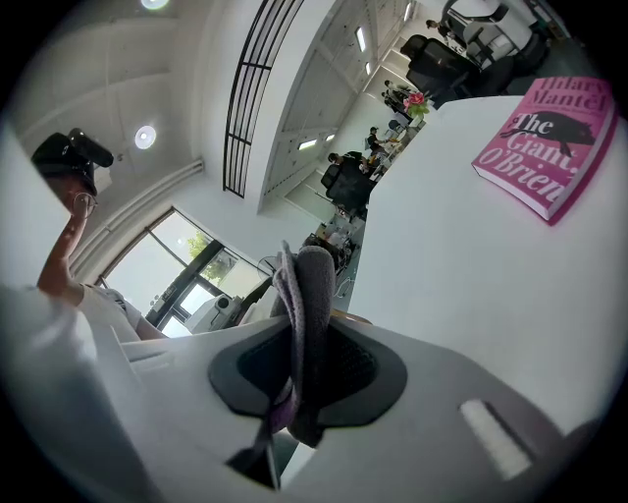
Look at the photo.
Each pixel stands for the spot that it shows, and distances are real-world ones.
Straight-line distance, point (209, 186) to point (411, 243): 5.00m.
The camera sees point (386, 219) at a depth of 0.45m.
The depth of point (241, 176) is 3.39m.
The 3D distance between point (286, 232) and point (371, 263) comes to 3.68m.
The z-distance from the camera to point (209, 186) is 3.67m.
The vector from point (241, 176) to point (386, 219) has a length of 3.97m.
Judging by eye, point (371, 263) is 0.38m from the camera.
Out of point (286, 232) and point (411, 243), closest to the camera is point (411, 243).
